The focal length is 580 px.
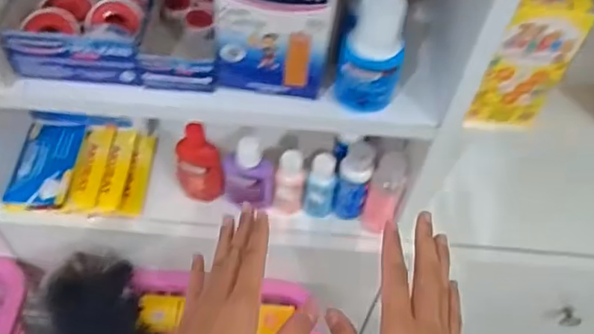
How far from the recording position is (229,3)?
1.500 ft

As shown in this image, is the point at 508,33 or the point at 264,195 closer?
the point at 508,33

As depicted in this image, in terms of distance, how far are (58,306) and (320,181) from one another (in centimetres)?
35.2

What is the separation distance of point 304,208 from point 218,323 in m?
0.344

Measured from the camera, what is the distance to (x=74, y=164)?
0.711 m

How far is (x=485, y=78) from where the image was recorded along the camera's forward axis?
495 millimetres

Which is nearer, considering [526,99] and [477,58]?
[477,58]

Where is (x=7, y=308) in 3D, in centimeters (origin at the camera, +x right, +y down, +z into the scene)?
(-36.3, 17.7, 71.8)

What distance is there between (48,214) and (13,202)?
1.87 inches

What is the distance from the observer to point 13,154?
0.704m

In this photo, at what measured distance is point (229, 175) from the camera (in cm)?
68.0

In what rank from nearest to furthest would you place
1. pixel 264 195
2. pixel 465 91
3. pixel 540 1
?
pixel 540 1, pixel 465 91, pixel 264 195

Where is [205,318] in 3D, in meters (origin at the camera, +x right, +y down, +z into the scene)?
(-0.063, 0.103, 0.398)

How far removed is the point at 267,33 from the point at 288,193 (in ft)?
0.785

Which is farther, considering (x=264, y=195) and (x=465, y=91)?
(x=264, y=195)

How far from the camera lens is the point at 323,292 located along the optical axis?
0.853 meters

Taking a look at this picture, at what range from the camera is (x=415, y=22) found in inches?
24.43

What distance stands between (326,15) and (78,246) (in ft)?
1.507

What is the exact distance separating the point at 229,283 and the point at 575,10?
32.4 cm

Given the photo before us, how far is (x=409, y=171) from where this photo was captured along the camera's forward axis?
2.105 ft

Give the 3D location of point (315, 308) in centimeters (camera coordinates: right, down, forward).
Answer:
(2.6, 20.4, 85.5)

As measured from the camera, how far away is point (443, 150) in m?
0.557

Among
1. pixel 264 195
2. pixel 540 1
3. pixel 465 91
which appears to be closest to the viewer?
pixel 540 1
